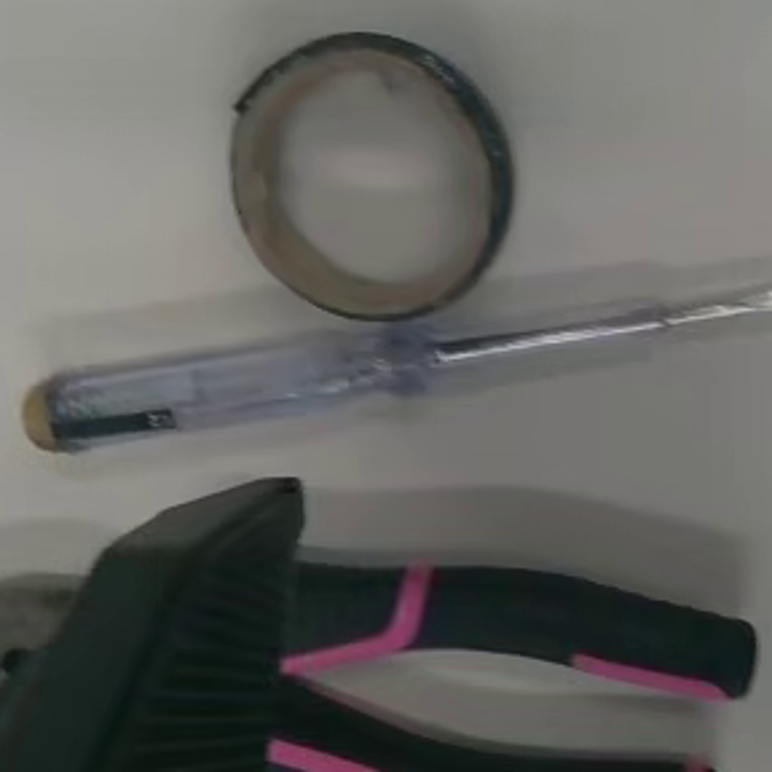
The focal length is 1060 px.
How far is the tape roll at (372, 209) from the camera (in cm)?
15.1
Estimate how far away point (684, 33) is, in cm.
14.8
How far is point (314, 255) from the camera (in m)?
0.165
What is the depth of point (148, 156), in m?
0.161
